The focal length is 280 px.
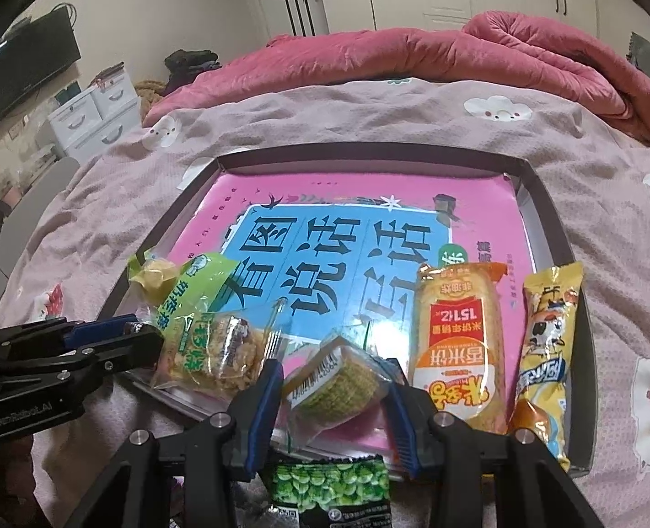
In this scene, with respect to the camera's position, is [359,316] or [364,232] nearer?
[359,316]

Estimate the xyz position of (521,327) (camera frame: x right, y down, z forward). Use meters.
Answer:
(0.109, 0.032, 0.125)

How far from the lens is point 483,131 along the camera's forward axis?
23.4cm

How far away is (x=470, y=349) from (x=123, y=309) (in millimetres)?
235

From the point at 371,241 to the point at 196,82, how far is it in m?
0.774

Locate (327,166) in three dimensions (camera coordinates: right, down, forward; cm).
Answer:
(0.2, -9.1, 25.1)

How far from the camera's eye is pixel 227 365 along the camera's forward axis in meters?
0.121

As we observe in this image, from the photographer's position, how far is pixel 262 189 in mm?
256

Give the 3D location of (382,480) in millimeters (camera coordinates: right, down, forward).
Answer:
(18, 68, 68)

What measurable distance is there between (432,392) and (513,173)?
0.194m

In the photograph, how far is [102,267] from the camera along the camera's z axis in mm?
245

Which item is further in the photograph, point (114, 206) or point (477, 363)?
point (114, 206)

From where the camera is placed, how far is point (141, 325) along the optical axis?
5.71 inches

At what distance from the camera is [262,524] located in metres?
0.067

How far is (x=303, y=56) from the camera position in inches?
20.15

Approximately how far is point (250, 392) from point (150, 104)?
173.7cm

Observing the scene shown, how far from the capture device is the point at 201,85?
0.569 metres

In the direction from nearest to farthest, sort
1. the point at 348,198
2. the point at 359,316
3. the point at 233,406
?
the point at 233,406
the point at 359,316
the point at 348,198

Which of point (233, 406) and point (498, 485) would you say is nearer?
point (498, 485)

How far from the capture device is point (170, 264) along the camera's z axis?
186 millimetres

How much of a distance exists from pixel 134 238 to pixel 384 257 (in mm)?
259

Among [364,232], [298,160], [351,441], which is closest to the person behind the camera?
[351,441]

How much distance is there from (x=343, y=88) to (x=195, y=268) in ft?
1.142
